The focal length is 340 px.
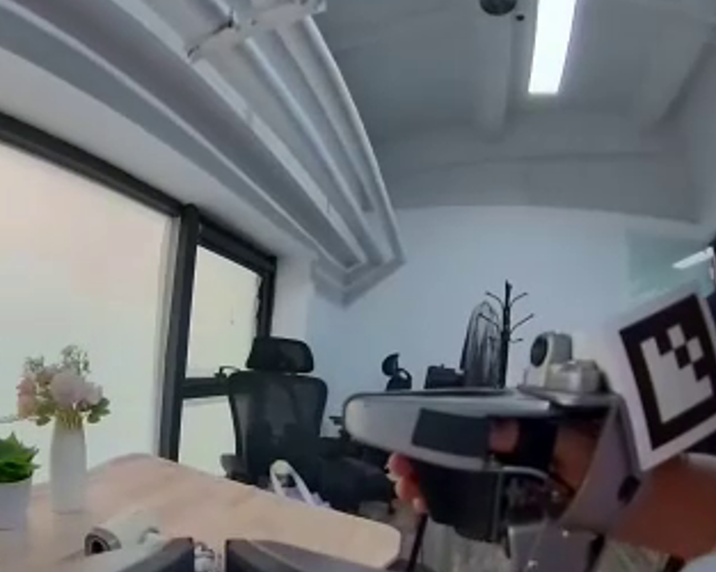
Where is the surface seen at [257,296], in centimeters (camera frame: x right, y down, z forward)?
(-67.3, 5.7, 232.8)

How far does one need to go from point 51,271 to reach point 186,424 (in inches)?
40.37

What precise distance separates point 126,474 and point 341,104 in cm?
145.9

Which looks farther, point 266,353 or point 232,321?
point 232,321

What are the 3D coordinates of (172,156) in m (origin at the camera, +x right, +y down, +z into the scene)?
(-0.631, -0.509, 1.149)

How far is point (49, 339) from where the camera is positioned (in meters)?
0.851

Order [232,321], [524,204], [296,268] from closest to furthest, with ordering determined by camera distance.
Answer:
[232,321] → [296,268] → [524,204]

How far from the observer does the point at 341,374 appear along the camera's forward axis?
314.9cm

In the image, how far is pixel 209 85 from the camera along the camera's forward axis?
1.155m

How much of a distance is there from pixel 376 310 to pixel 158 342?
2.178 m

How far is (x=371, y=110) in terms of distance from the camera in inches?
128.65

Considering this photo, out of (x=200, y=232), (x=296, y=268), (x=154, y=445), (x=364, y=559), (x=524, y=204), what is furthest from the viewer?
(x=524, y=204)

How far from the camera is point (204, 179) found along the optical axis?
4.423ft

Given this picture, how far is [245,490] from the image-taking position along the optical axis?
736mm

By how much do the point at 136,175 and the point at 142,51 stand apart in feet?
1.686

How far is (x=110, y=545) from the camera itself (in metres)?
0.296

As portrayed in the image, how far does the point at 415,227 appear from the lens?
3.452 metres

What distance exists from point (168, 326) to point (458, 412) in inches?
61.05

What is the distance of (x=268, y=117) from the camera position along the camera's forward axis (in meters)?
1.344

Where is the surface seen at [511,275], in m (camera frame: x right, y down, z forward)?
(1.316, -0.116, 3.161)

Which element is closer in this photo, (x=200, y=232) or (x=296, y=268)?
(x=200, y=232)

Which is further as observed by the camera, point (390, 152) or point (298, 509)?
point (390, 152)

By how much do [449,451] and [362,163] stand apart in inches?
69.33
